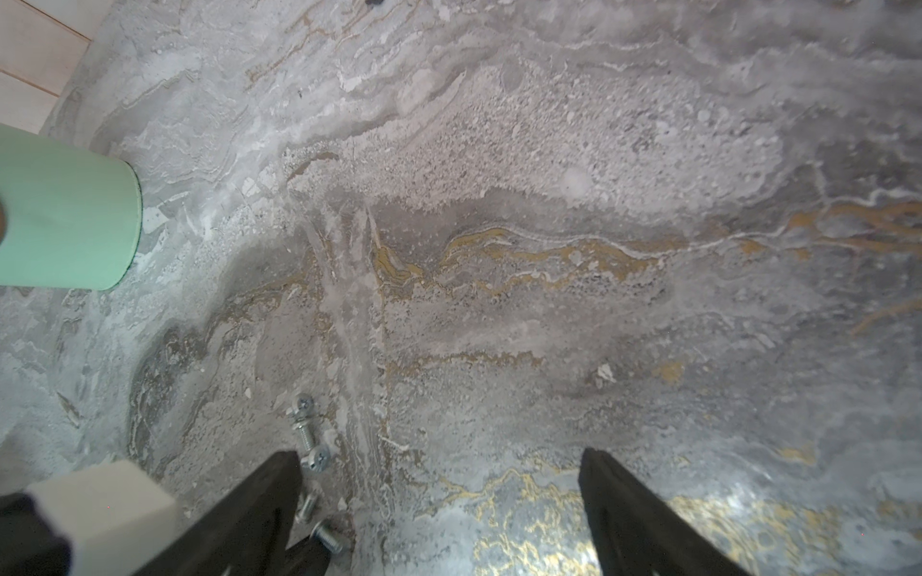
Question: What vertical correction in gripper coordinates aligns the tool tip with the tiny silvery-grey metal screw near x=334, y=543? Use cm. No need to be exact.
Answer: down 10

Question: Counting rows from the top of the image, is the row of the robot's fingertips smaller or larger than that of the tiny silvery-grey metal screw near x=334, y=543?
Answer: smaller

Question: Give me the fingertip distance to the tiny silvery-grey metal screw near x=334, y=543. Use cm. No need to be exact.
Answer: 12

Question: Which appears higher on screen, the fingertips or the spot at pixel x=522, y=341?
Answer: the spot at pixel x=522, y=341

